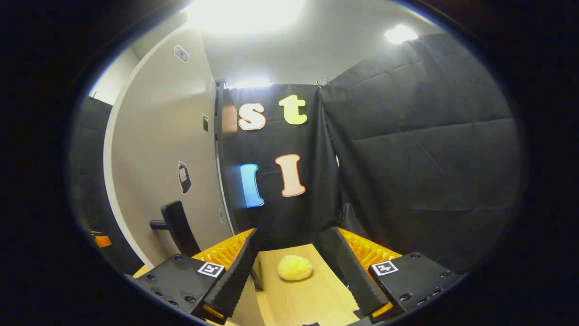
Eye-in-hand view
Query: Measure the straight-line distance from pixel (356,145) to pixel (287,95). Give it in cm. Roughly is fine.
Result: Close to 72 centimetres.
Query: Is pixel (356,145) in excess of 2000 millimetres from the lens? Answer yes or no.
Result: no
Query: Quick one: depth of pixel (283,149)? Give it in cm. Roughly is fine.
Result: The camera is 103 centimetres from pixel (283,149).
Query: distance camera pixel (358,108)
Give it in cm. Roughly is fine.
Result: That's 78 centimetres.
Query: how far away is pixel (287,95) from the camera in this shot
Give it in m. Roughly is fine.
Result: It's about 1.12 metres away.
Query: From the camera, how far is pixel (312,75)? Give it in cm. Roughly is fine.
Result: Roughly 122 centimetres.
